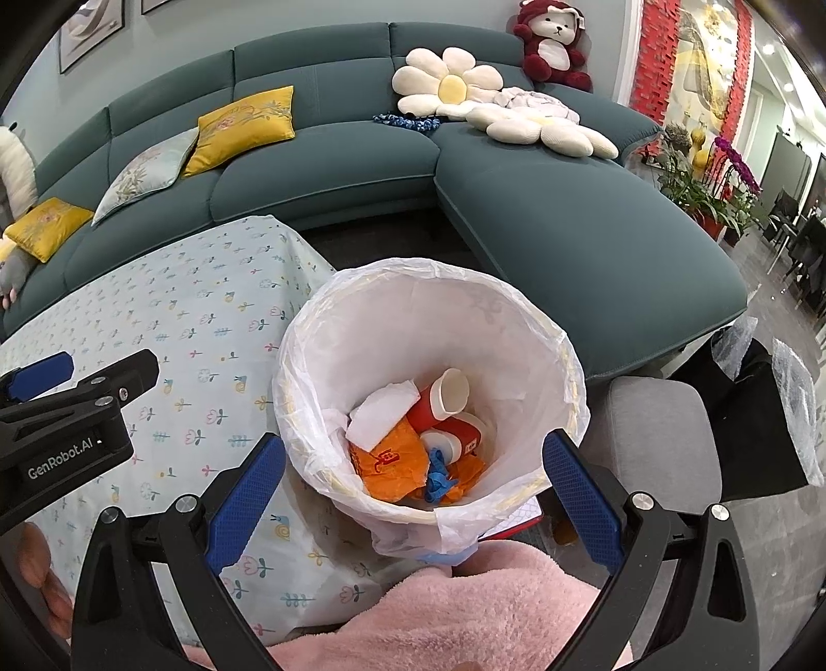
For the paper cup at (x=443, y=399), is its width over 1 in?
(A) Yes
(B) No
A
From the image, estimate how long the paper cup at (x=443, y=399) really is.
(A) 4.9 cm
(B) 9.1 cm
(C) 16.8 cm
B
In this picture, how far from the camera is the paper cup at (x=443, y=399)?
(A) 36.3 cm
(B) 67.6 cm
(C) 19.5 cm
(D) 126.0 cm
A
